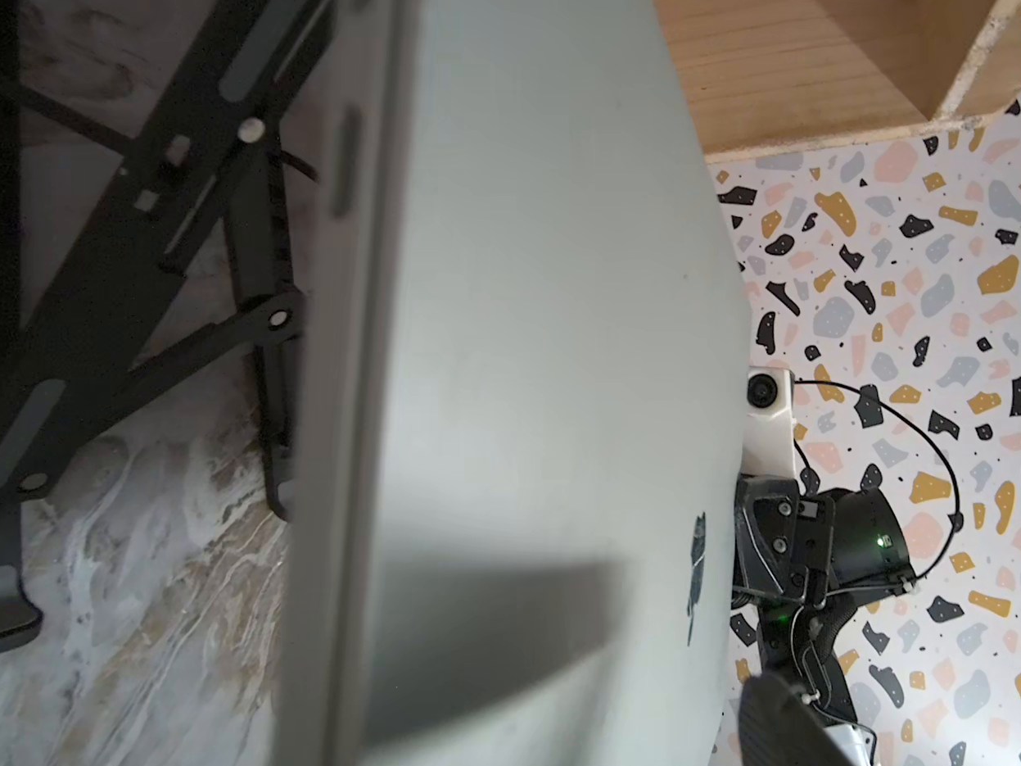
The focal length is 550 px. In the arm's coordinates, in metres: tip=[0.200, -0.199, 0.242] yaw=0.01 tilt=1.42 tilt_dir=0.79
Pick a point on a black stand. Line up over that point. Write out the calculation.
Black stand: at (8, 394)
Spot straight below the gripper: left of the picture
Offset right in the picture: about 0.007 m
Offset up in the picture: about 0.067 m
Picture right, in the arm's axes = (cos(yaw), sin(yaw)) = (cos(0.01), sin(0.01)) = (1.000, 0.010)
Picture up, in the arm's axes = (-sin(yaw), cos(yaw)) = (-0.010, 1.000)
Move = offset right * picture right + offset up * picture up = 0.007 * (1.000, 0.010) + 0.067 * (-0.010, 1.000) = (0.006, 0.067) m
Goal = tip + move = (0.200, -0.199) + (0.006, 0.067) = (0.206, -0.132) m
Length of the move = sqrt(0.006^2 + 0.067^2) = 0.067 m
Already lined up (within 0.02 m)? 0.067 >= 0.02, so no
